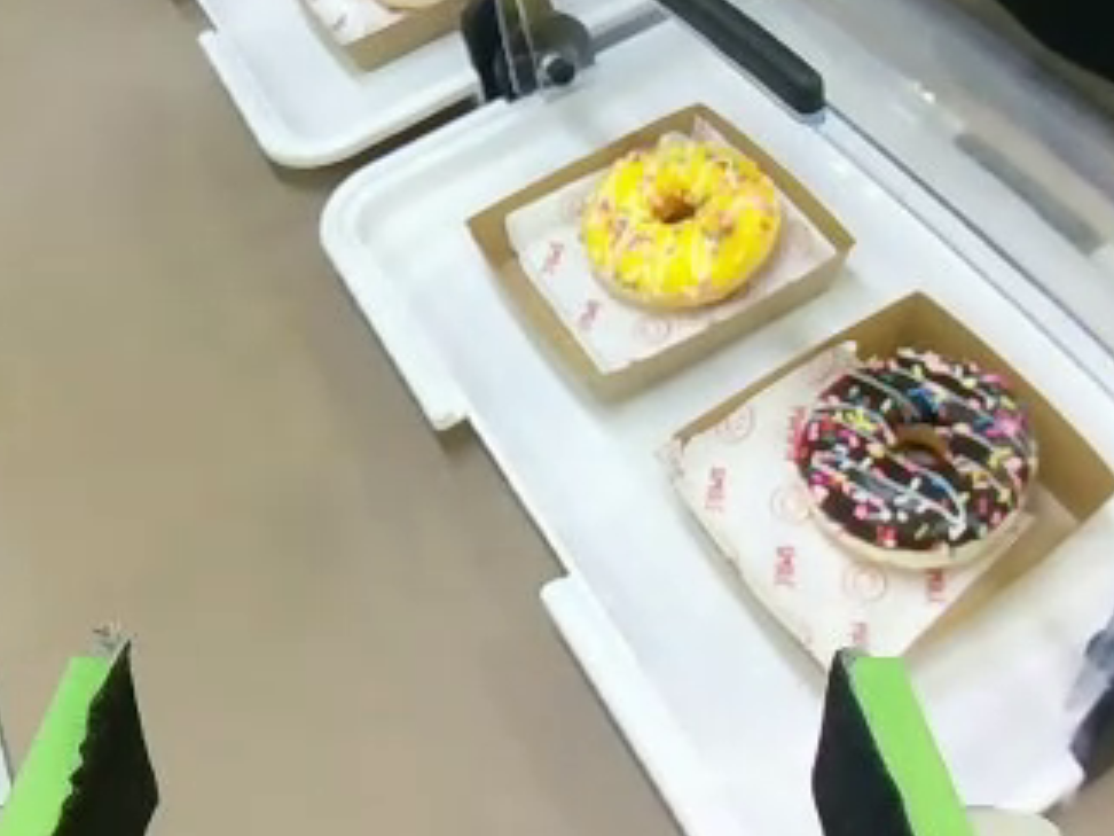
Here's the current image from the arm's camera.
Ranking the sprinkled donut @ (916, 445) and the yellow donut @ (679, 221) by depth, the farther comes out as the yellow donut.
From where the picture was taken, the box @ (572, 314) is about 58.8 cm away.
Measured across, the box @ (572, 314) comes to 14.6 cm.
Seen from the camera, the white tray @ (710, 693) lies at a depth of 45.3 cm.
